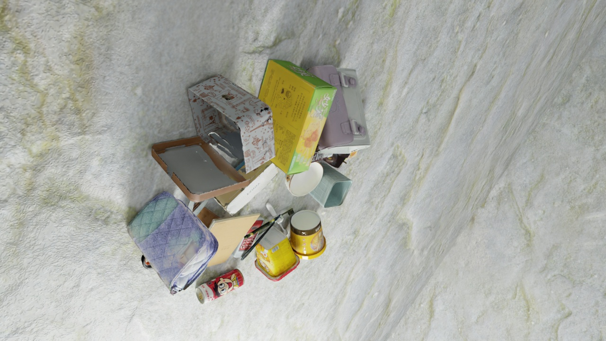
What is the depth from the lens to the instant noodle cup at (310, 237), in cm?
134.8
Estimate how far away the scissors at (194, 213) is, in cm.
101.2
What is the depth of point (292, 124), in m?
0.929
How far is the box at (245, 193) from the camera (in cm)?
105.3
